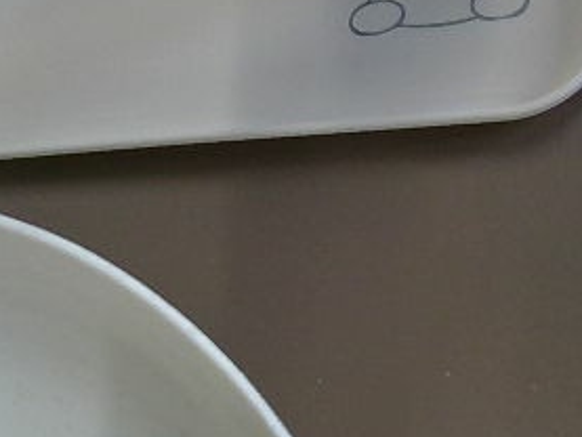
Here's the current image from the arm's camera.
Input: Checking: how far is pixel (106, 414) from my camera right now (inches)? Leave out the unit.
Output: 7.3
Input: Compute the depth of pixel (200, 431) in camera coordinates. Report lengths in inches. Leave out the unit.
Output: 7.0
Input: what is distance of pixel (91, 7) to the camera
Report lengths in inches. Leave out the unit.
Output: 14.8
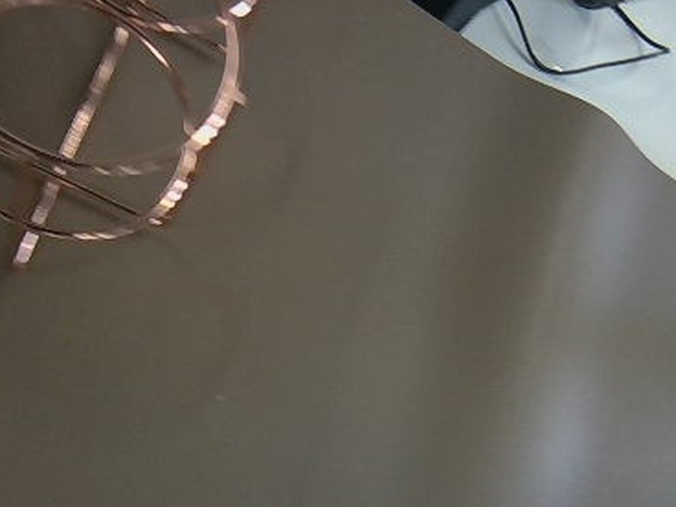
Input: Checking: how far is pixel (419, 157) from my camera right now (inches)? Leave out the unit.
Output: 15.7
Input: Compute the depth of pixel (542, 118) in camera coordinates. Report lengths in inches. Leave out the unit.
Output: 17.3
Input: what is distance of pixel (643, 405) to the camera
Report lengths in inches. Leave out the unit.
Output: 16.6
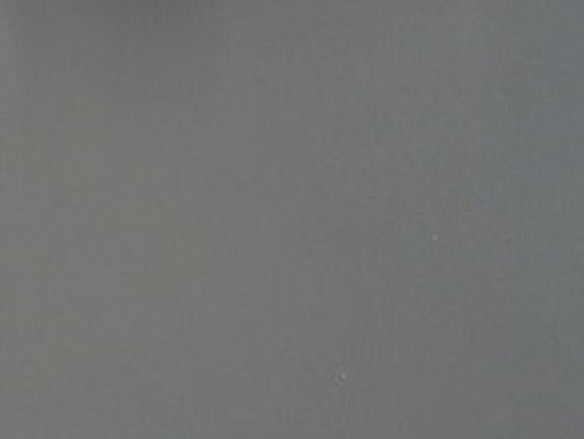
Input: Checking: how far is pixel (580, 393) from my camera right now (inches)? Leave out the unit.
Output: 14.7
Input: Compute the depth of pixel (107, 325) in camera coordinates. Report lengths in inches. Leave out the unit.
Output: 14.5
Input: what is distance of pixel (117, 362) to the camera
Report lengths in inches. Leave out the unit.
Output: 14.4
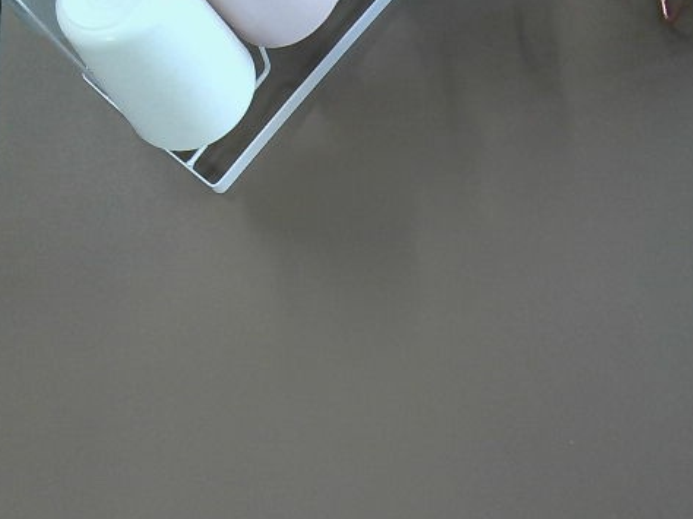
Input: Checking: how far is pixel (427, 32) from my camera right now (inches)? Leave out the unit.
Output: 17.3
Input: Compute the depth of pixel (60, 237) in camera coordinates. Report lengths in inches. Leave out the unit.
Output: 17.6
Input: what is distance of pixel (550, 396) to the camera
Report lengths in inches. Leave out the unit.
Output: 14.9
